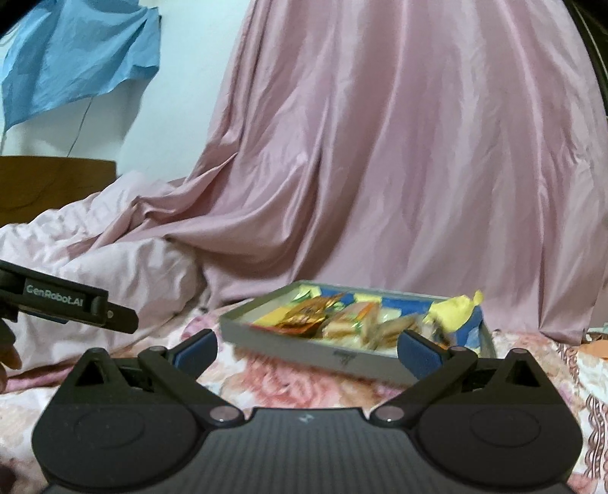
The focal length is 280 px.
Given 90 centimetres, is point x=441, y=231 nearer the camera than that? Yes or no?
yes
Given 20 centimetres, is point x=178, y=325 nearer the camera than that? Yes or no?
no
Given 20 centimetres, is point x=496, y=127 nearer the camera than that? Yes or no?
no
Given 20 centimetres, is point x=306, y=389 nearer the camera than that? Yes or no?
no
Given 100 centimetres, is point x=267, y=101 nearer the camera than that? Yes or no?
yes
